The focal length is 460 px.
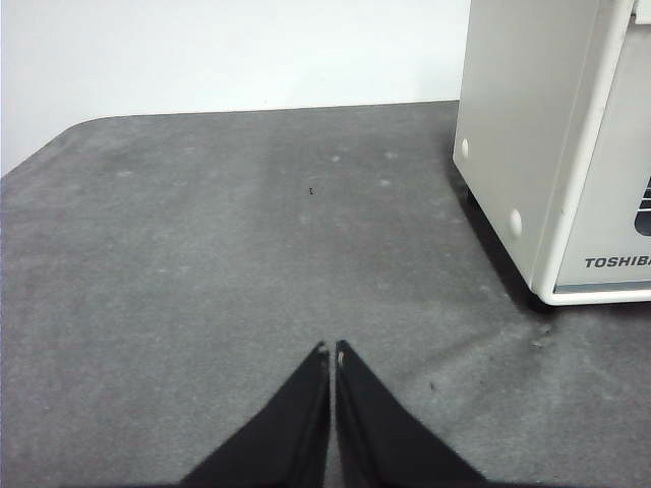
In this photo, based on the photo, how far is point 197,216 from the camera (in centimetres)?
43.5

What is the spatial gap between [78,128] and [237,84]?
0.773ft

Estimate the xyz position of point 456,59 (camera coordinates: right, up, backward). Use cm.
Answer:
(18.2, 27.3, -68.4)

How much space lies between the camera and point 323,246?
382 millimetres

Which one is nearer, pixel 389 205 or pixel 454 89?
pixel 389 205

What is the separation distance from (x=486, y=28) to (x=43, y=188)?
0.46 m

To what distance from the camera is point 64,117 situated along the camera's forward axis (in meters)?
0.69

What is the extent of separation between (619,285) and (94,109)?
70.9cm

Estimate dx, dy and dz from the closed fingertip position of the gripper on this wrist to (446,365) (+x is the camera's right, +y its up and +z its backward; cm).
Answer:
(6.5, -4.1, -14.6)

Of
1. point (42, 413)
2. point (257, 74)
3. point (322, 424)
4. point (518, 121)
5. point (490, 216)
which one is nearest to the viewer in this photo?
point (322, 424)

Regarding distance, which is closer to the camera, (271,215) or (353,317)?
(353,317)

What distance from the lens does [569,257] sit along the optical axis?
25.5cm

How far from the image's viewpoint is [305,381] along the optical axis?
95 mm

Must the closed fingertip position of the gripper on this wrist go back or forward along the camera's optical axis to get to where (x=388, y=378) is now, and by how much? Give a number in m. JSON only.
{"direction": "forward", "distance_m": 0.140}

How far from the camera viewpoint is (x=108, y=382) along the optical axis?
0.884 ft

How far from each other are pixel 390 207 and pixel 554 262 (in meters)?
0.20

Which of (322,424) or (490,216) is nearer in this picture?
(322,424)

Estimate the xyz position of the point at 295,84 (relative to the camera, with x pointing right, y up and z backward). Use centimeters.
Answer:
(-5.6, 23.8, -69.0)

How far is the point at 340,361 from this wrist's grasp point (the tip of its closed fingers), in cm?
1.8

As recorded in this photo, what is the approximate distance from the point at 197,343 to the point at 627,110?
0.865 ft

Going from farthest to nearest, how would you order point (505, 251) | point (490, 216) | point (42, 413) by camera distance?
1. point (505, 251)
2. point (490, 216)
3. point (42, 413)

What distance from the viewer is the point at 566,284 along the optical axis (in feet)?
0.87

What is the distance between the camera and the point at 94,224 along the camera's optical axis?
429 millimetres

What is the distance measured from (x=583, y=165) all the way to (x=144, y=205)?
0.38 m

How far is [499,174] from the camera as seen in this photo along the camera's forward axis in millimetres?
318

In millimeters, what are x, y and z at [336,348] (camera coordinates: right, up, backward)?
(1, -25, -111)

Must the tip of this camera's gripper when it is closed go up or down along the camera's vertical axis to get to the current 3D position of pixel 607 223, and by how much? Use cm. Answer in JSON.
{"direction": "up", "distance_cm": 4.1}
